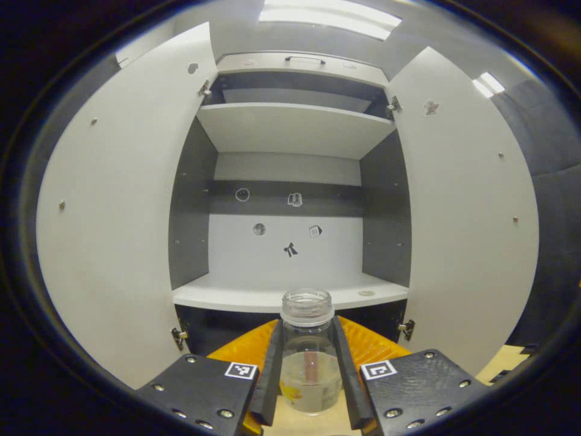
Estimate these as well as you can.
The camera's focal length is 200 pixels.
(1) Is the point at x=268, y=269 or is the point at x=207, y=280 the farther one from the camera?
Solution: The point at x=268, y=269
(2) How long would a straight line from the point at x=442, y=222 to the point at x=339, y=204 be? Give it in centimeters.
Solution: 37.7 centimetres
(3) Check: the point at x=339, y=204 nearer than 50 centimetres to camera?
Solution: No
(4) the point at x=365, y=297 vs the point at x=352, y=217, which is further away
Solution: The point at x=352, y=217
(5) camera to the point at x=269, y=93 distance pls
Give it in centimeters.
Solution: 48.9 centimetres
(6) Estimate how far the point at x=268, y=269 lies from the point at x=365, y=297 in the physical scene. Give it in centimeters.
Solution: 32.6 centimetres
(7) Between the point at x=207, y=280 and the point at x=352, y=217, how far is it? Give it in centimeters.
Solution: 49.7 centimetres
